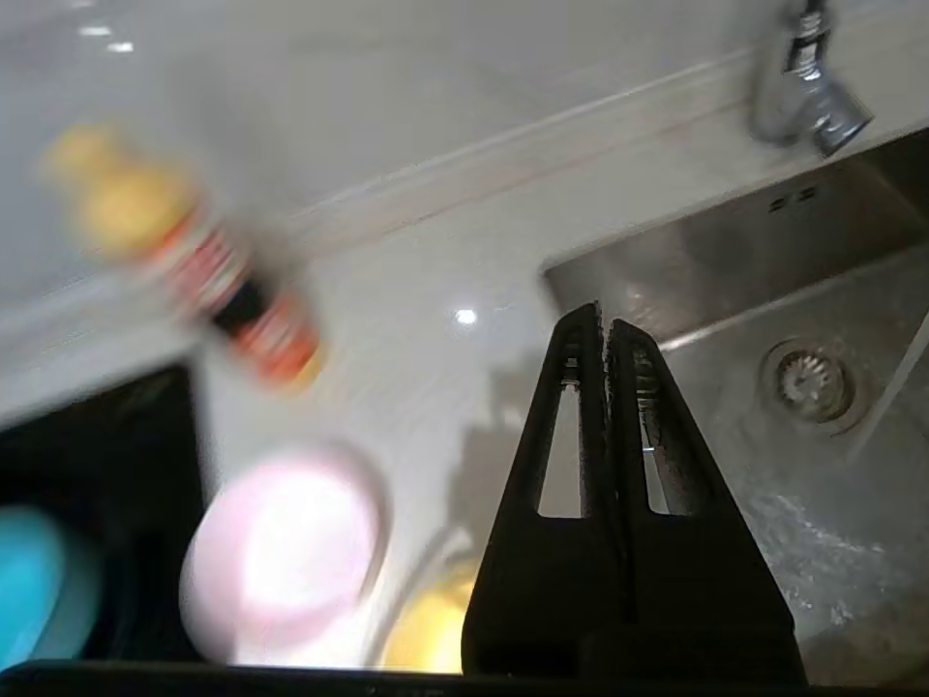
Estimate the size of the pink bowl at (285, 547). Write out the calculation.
Actual size ≈ 13.9 cm
Edge pixels: (182, 580), (378, 519)
Apparent size = sqrt((378 - 182)^2 + (580 - 519)^2) = 205 px
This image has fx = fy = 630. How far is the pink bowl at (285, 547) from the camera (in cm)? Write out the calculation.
Depth = focal length * actual size / apparent size = 630 * 13.9 / 205 = 42.7 cm
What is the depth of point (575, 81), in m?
0.561
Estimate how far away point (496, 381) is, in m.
0.493
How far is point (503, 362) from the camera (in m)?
0.502
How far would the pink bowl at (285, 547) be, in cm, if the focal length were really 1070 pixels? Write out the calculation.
Depth = focal length * actual size / apparent size = 1070 * 13.9 / 205 = 72.6 cm
